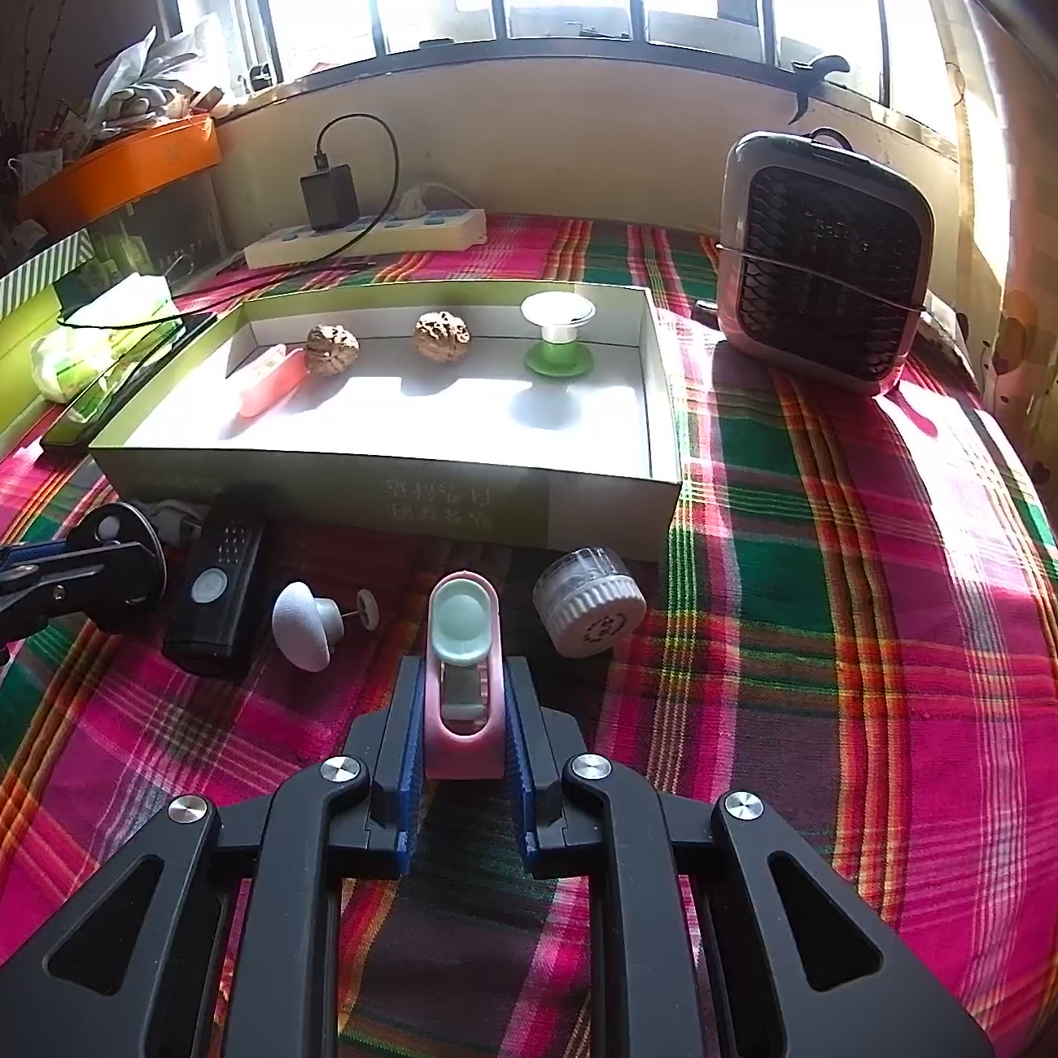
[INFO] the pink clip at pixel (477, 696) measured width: 1.7 centimeters
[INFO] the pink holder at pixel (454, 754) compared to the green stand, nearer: the pink holder
